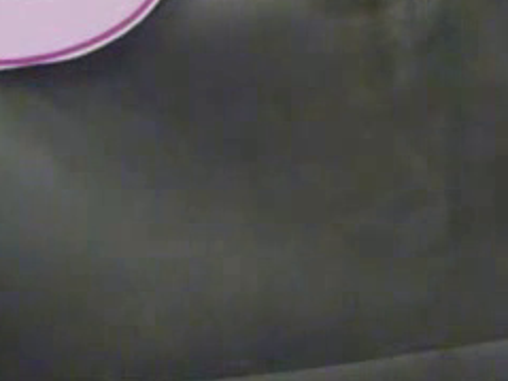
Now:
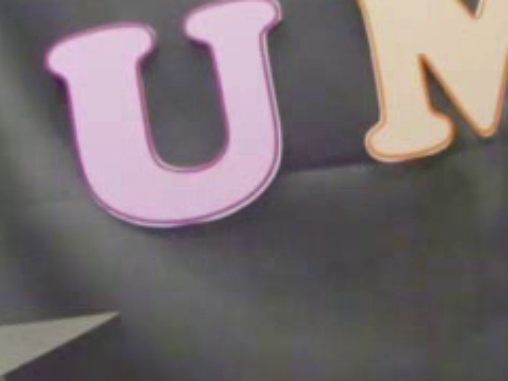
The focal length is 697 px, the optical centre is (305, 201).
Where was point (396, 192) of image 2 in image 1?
[344, 38]
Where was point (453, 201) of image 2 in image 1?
[427, 58]
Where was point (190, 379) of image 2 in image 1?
[23, 306]
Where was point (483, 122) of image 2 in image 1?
out of view
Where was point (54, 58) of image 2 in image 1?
out of view
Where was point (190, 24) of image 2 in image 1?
out of view
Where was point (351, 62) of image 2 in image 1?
out of view
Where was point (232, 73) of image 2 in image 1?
out of view
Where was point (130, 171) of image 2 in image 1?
out of view
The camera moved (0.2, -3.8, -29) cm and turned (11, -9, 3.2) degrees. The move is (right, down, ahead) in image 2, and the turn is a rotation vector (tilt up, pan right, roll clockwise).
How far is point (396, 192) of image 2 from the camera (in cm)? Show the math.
Match in image 1: (344, 38)
Lens distortion: too large to triangulate
Estimated depth ≈ 84.3 cm
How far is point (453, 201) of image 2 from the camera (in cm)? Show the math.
Match in image 1: (427, 58)
Lens distortion: too large to triangulate
Estimated depth ≈ 84.5 cm
